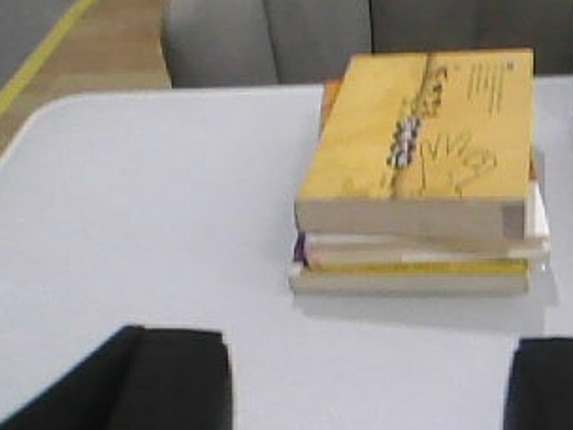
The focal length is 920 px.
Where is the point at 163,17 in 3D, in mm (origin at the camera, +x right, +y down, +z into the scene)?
(-131, -211, 1001)

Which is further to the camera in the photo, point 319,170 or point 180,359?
point 319,170

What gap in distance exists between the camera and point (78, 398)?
97 millimetres

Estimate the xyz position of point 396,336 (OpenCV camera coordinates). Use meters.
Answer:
(0.067, 0.073, 0.556)

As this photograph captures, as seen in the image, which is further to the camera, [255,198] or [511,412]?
[255,198]

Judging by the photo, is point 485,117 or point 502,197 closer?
point 502,197

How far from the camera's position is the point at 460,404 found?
0.506 metres

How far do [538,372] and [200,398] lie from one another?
37 mm

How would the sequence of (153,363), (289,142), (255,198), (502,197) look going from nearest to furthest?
1. (153,363)
2. (502,197)
3. (255,198)
4. (289,142)

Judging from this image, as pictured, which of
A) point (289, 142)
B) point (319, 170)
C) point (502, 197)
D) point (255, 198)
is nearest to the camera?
point (502, 197)

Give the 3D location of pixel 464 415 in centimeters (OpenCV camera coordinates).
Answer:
(9.7, 10.9, 49.9)

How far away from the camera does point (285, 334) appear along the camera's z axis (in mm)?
569

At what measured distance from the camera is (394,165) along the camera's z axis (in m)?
0.595

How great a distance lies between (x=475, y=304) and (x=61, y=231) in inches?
12.12

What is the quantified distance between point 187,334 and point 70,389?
0.064ft

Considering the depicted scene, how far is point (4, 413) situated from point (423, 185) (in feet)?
0.900

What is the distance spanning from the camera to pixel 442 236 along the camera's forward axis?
0.568m

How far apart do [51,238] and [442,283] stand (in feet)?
0.937

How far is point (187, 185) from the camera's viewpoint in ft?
2.381

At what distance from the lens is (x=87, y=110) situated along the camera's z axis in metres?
0.849

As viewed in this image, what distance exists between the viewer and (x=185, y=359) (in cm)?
10.9

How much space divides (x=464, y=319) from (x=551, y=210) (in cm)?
13.6

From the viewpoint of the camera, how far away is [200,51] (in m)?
1.001
